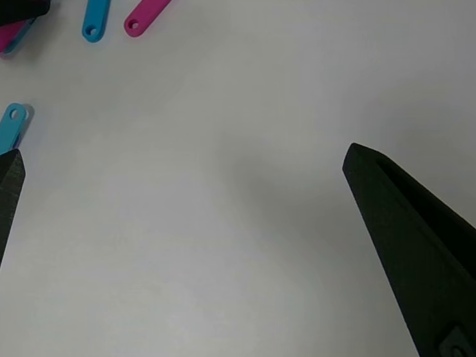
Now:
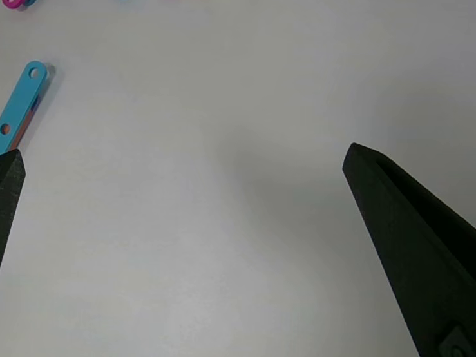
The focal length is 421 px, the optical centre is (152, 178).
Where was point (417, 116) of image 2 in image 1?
[360, 134]
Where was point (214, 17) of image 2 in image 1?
[175, 55]
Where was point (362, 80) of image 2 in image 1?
[309, 105]
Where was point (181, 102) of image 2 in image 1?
[150, 133]
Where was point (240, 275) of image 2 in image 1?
[211, 290]
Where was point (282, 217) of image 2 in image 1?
[246, 233]
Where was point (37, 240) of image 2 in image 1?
[22, 270]
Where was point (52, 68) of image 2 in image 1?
[31, 108]
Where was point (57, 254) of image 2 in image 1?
[41, 282]
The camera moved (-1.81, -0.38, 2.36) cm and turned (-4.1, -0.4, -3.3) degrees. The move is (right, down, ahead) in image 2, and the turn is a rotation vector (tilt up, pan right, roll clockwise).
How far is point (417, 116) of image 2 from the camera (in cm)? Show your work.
Match in image 1: (360, 134)
Lens distortion: small
With the camera's turn undone = (360, 134) rotated by (4.1, 0.4, 3.3) degrees = (369, 115)
Parallax in x = 369 − 417 = -48 px
Pixels from centre = 369 − 152 = 217 px
Depth = (focal length × move right − pixels from centre × move ahead) / parallax = (421 × (-1.81) − 217 × 2.36) / (-48) = (-762.01 − 512.12) / (-48) = -1274.13 / (-48) = 26.5 cm
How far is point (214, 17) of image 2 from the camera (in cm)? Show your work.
Match in image 1: (175, 55)
Lens distortion: small
With the camera's turn undone = (175, 55) rotated by (4.1, 0.4, 3.3) degrees = (187, 23)
Parallax in x = 187 − 214 = -27 px
Pixels from centre = 187 − 152 = 35 px
Depth = (focal length × move right − pixels from centre × move ahead) / parallax = (421 × (-1.81) − 35 × 2.36) / (-27) = (-762.01 − 82.6) / (-27) = -844.61 / (-27) = 31.3 cm
